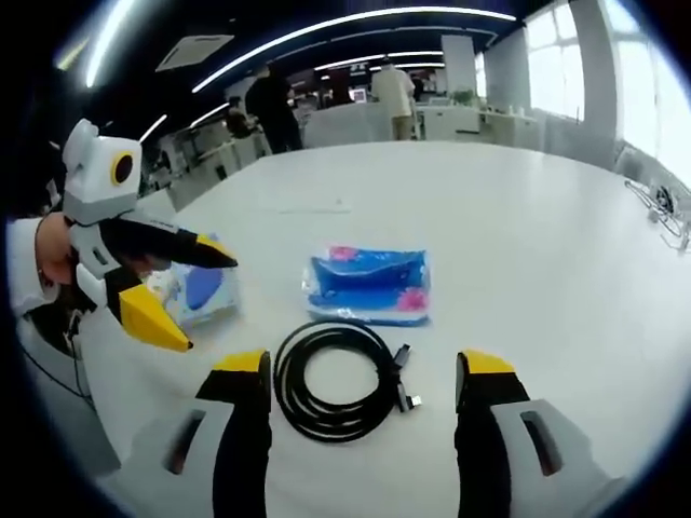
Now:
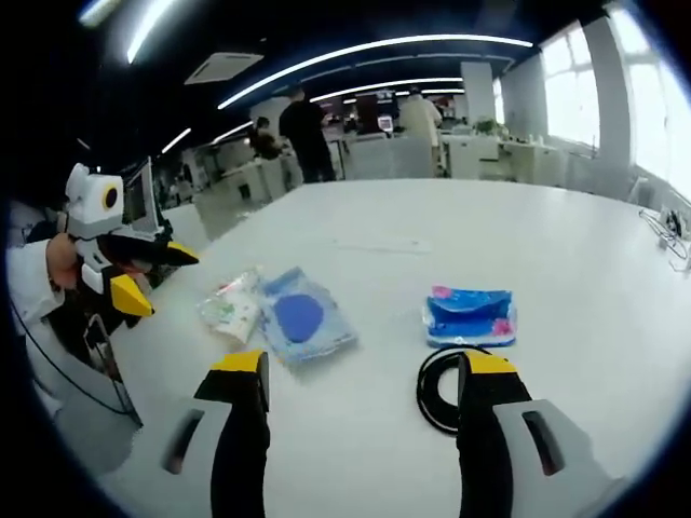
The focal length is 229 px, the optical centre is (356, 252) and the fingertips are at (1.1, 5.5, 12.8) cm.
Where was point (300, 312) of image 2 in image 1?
[204, 279]
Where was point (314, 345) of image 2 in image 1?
[203, 312]
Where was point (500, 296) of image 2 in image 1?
[409, 257]
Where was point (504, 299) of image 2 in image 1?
[414, 261]
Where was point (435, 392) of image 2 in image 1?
[298, 376]
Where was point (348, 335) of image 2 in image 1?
[231, 301]
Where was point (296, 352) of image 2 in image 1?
[187, 318]
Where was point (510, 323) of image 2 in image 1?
[423, 295]
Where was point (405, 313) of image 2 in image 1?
[298, 278]
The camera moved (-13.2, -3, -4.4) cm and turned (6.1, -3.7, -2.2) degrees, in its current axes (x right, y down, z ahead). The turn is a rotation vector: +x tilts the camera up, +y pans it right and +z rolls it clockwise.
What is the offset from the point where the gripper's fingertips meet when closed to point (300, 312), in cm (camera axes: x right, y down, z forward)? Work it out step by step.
In image 1: (204, 279)
Lens distortion: too large to triangulate
Estimated depth ≈ 35.2 cm
Right of the camera ≈ -9.1 cm
Down from the camera ≈ 9.7 cm
Offset = (right, down, depth) − fingertips = (-9.1, 9.7, 35.2) − (1.1, 5.5, 12.8) = (-10.2, 4.2, 22.4) cm
Is that point where the fingertips would close? no
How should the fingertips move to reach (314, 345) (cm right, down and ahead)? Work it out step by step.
In image 1: (203, 312)
Lens distortion: too large to triangulate
Estimated depth ≈ 29.4 cm
Right of the camera ≈ -5.9 cm
Down from the camera ≈ 13.0 cm
Offset = (right, down, depth) − fingertips = (-5.9, 13.0, 29.4) − (1.1, 5.5, 12.8) = (-7.0, 7.5, 16.6) cm
Is that point where the fingertips would close? no
